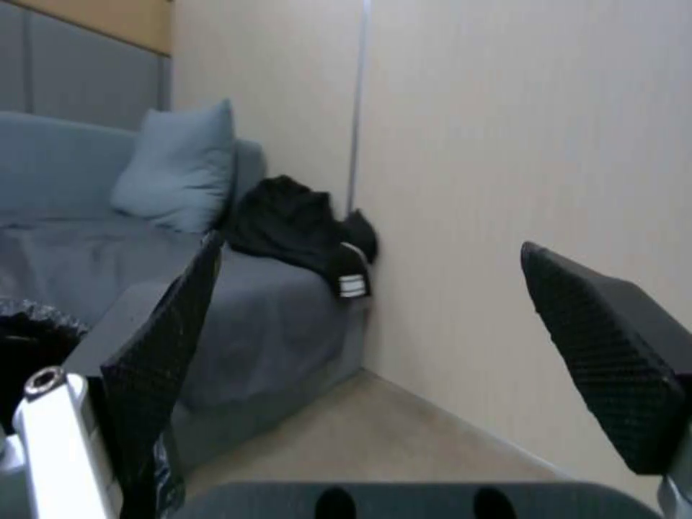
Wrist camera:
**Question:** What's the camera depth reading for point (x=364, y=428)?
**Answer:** 35.4 in.

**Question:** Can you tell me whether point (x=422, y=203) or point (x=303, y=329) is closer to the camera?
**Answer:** Point (x=303, y=329).

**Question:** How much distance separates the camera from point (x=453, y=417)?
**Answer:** 38.6 in.

